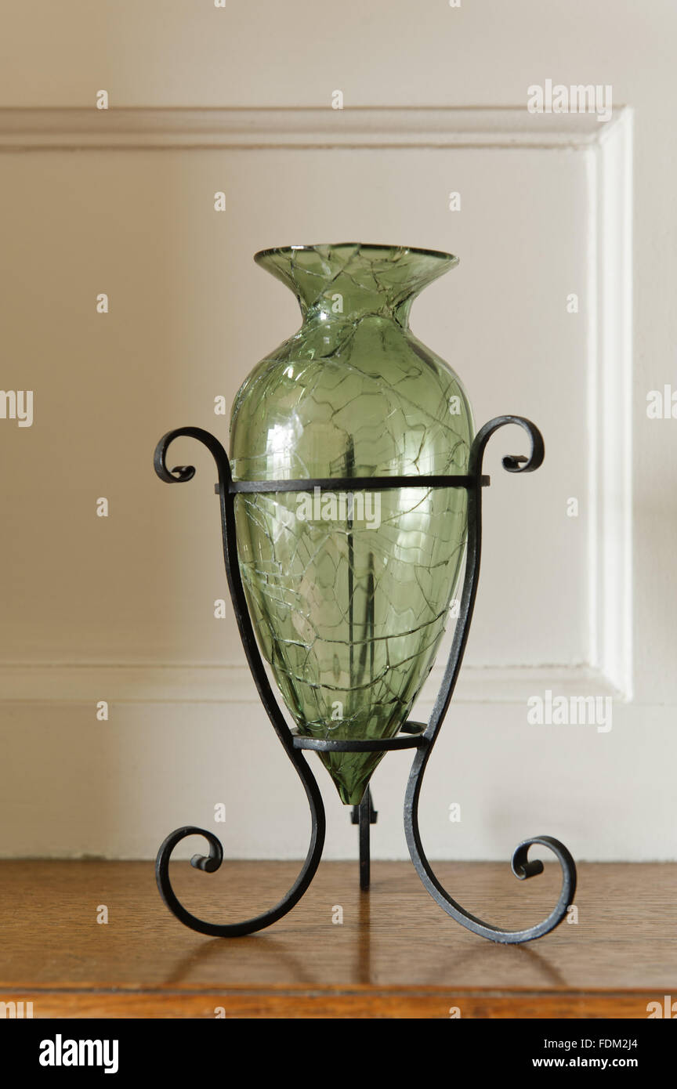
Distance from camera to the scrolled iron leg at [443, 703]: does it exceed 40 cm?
yes

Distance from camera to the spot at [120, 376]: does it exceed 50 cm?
yes

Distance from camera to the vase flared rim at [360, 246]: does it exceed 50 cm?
yes

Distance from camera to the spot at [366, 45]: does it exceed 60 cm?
yes

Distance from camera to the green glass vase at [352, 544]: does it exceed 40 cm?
yes

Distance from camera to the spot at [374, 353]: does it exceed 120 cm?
no

